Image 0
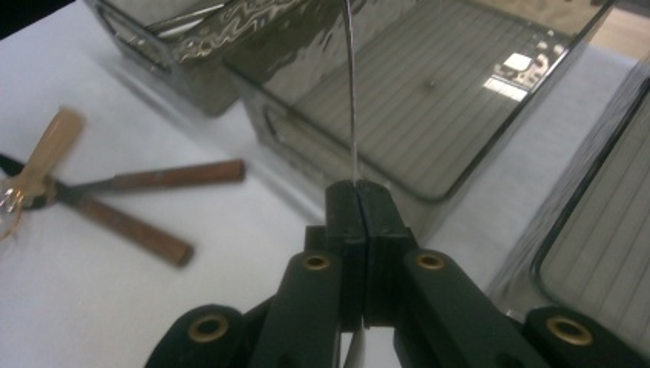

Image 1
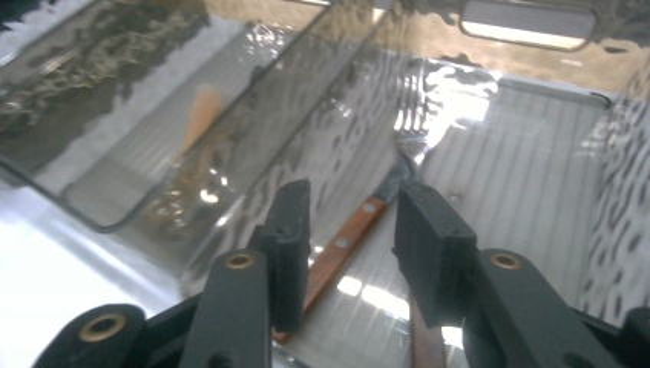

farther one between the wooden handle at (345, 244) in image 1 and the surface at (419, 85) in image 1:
The surface at (419, 85) in image 1.
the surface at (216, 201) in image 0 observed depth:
24 cm.
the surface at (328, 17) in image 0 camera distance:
25 cm.
